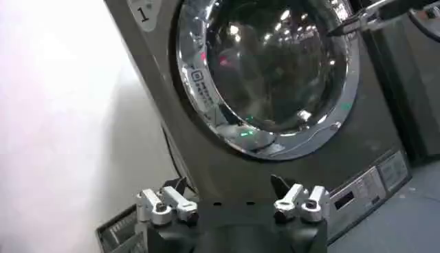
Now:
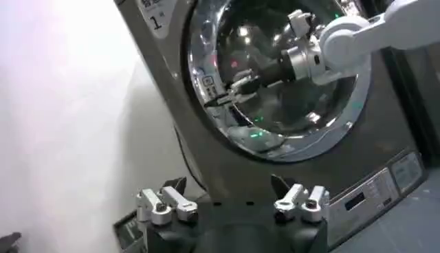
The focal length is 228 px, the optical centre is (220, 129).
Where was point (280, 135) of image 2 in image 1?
[271, 133]
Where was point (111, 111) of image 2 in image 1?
[96, 109]
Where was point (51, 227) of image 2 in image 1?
[27, 233]
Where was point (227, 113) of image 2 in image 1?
[218, 112]
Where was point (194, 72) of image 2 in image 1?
[183, 70]
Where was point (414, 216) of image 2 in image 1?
[401, 214]
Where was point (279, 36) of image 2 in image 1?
[270, 35]
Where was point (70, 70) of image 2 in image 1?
[52, 66]
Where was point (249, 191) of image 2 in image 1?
[239, 191]
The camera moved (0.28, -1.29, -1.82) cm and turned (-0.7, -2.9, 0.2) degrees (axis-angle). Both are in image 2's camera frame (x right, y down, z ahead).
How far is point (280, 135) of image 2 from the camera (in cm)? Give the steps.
Match in image 1: (271, 133)
Lens distortion: small
Corrected for the turn = (271, 133) rotated by (0.7, 2.9, -0.2) degrees = (283, 130)
Shift in y = 130 - 135 = -5 px, too small to triangulate
Depth ≈ 61.2 cm
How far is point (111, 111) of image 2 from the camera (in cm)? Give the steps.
Match in image 1: (96, 109)
Lens distortion: small
Corrected for the turn = (96, 109) rotated by (0.7, 2.9, -0.2) degrees = (110, 107)
Shift in y = 107 - 111 = -4 px, too small to triangulate
Depth ≈ 121.2 cm
